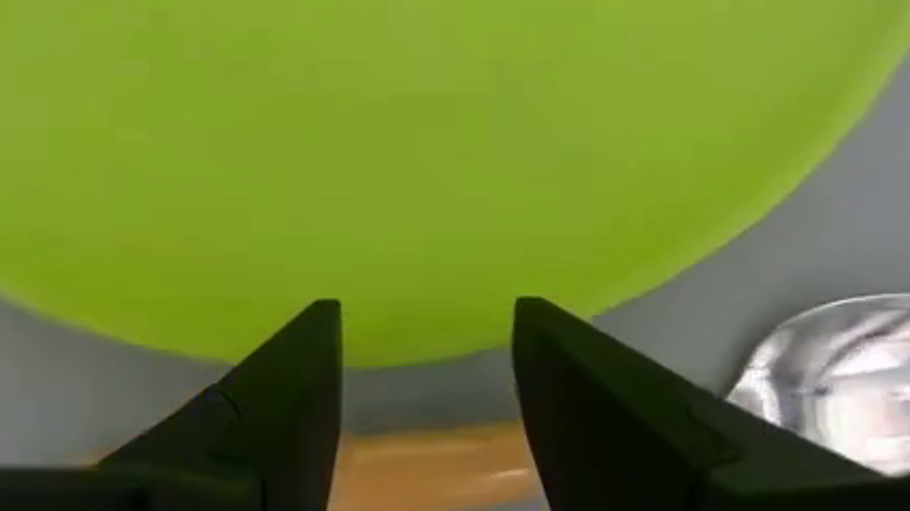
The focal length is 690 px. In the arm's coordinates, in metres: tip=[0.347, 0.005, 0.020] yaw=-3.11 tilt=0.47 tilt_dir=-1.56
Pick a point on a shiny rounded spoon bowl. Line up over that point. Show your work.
Shiny rounded spoon bowl: at (896, 380)
Going straight down, the gripper lands at: (416, 320)
Error right in the image ≈ 0.097 m
Error up in the image ≈ -0.013 m
Image right, in the arm's axes = (cos(yaw), sin(yaw)) = (cos(-3.11), sin(-3.11)) = (-1.000, -0.032)
Image up, in the arm's axes = (-sin(yaw), cos(yaw)) = (0.032, -1.000)
Move = error right * image right + error up * image up = 0.097 * (-1.000, -0.032) + (-0.013) * (0.032, -1.000) = (-0.097, 0.010) m
New position = tip + move = (0.347, 0.005) + (-0.097, 0.010) = (0.250, 0.015) m
Distance to move = sqrt((-0.097)^2 + 0.010^2) = 0.098 m
Lined up before the move (within 0.02 m)? 0.098 >= 0.02, so no
